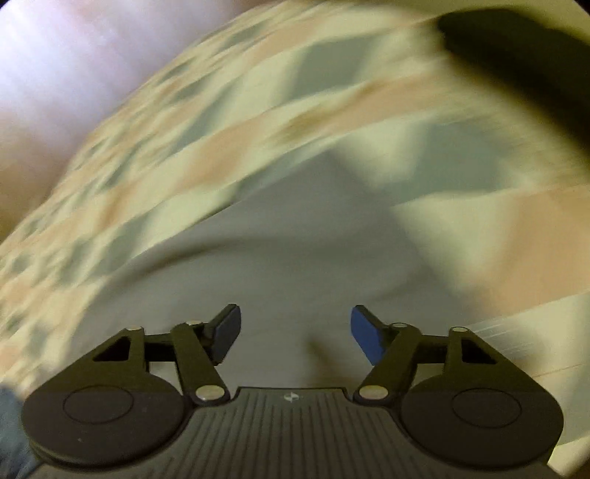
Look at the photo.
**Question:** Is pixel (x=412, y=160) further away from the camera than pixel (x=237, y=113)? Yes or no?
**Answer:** no

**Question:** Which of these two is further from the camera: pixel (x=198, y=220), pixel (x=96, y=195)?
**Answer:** pixel (x=96, y=195)

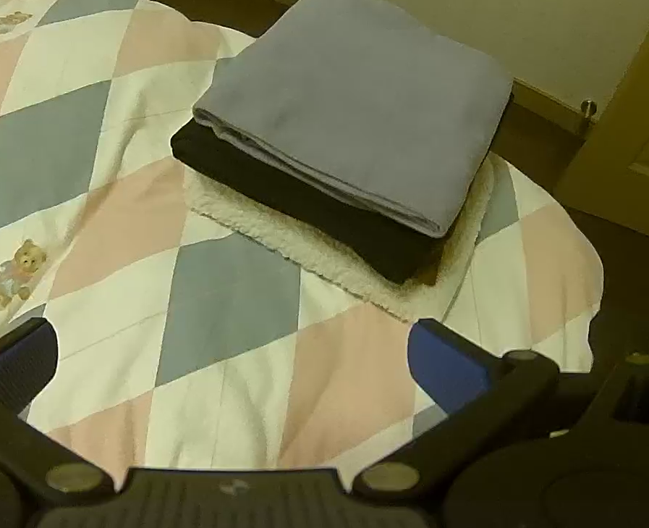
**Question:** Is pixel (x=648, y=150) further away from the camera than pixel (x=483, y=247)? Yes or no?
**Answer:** yes

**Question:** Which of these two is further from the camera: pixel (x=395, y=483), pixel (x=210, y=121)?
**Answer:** pixel (x=210, y=121)

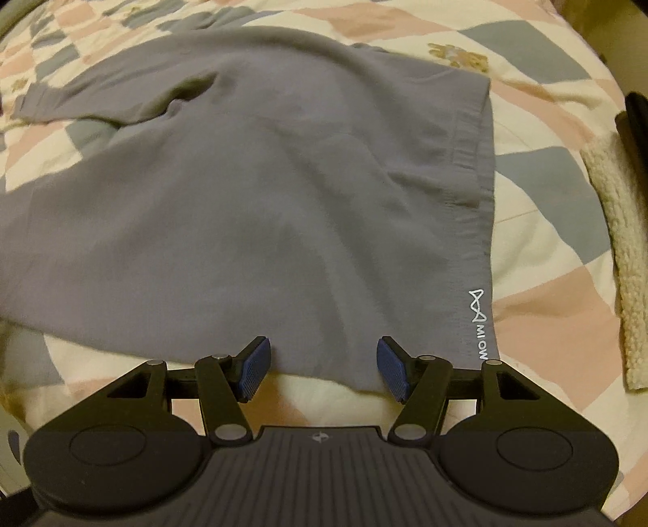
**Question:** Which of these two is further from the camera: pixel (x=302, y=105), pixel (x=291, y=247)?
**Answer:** pixel (x=302, y=105)

